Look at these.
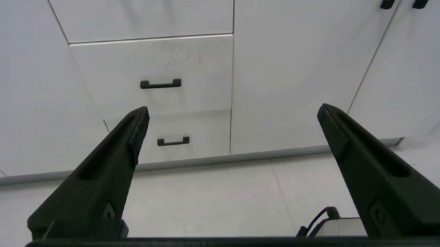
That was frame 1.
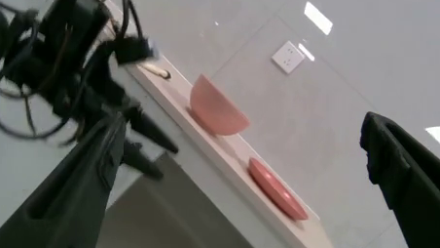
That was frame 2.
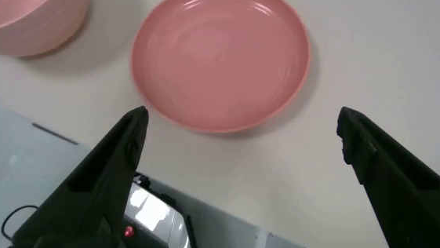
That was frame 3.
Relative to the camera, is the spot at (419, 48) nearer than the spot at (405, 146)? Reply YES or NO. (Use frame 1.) YES
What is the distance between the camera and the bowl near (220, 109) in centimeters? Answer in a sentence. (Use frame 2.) The depth of the bowl near (220, 109) is 59.0 cm.
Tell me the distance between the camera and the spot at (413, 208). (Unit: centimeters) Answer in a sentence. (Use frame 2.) From the look of it, the spot at (413, 208) is 9.1 cm from the camera.
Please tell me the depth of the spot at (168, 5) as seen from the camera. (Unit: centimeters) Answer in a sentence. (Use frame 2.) The distance from the camera to the spot at (168, 5) is 123.7 cm.
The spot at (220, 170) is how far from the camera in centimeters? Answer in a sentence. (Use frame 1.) Seen from the camera, the spot at (220, 170) lies at a depth of 87.7 cm.
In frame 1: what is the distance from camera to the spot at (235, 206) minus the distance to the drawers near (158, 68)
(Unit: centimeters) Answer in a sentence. Along the depth axis, the spot at (235, 206) lies beyond the drawers near (158, 68) by 21.4 cm.
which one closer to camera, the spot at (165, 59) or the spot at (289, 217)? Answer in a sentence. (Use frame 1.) Between the spot at (289, 217) and the spot at (165, 59), the nearer to the camera turns out to be the spot at (165, 59).
